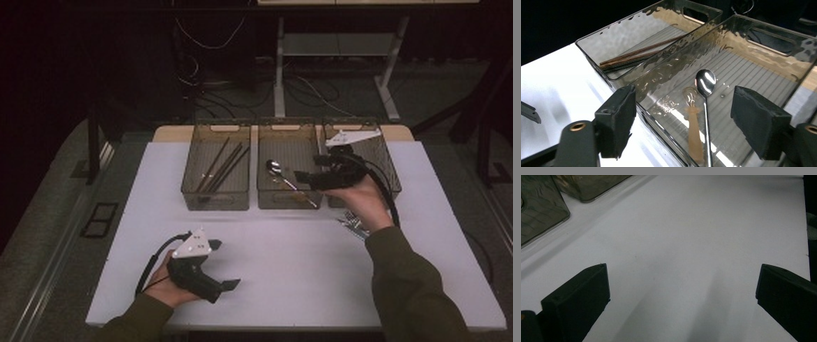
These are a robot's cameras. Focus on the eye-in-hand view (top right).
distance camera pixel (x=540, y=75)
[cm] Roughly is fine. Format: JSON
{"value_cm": 36}
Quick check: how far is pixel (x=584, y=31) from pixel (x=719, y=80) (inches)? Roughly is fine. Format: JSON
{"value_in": 24}
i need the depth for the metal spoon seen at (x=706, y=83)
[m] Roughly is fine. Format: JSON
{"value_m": 0.26}
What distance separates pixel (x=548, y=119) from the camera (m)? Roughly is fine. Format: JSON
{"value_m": 0.27}
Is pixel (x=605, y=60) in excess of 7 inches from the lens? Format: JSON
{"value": true}
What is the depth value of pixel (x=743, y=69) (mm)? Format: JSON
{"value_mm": 299}
